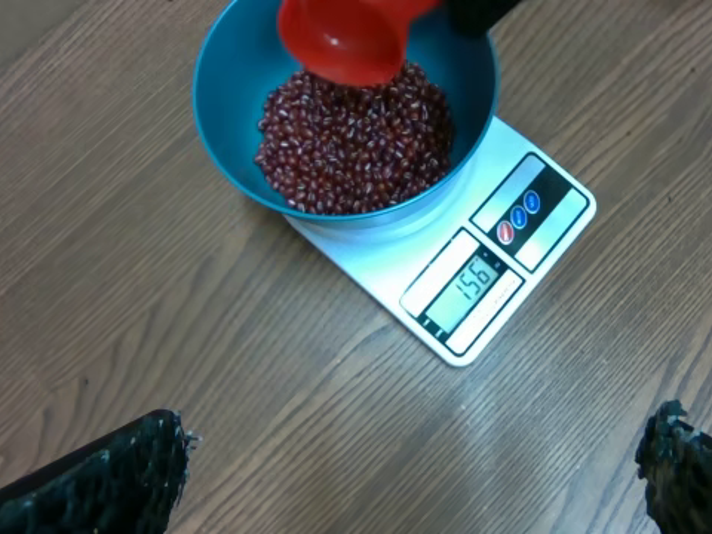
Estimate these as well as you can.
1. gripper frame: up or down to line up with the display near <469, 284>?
Down.
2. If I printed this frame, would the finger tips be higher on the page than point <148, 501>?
Yes.
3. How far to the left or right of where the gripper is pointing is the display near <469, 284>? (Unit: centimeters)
Right by 3.3 cm.
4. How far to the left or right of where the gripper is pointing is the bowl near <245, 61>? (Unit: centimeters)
Left by 10.7 cm.
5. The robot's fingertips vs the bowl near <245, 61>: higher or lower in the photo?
Lower.
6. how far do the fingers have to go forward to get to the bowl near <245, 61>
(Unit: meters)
Approximately 0.249 m.
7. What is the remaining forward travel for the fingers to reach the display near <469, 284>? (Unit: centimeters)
Approximately 20.7 cm.
